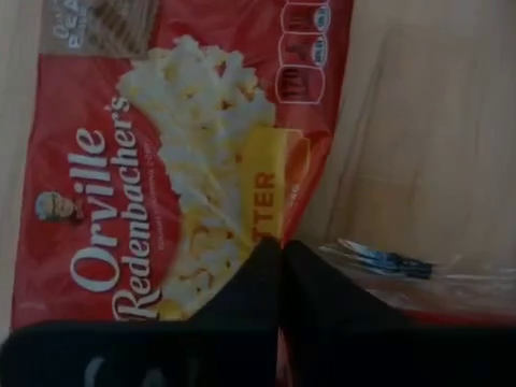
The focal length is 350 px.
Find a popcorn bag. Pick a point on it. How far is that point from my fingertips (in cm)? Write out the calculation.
Where the fingertips would meet: pixel (284, 258), depth ≈ 11.0 cm
Popcorn bag: pixel (188, 89), depth ≈ 10.6 cm
Ahead = object depth − fingertip depth = 10.6 − 11.0 = -0.4 cm
Right of the fingertips ≈ -2.9 cm
Down from the fingertips ≈ -5.2 cm
Straight-line distance = √(ahead² + right² + down²) = √((-0.4)² + (-2.9)² + (-5.2)²) = 6.0 cm
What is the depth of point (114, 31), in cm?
10.9
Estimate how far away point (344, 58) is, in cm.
10.3
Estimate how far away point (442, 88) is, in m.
0.104
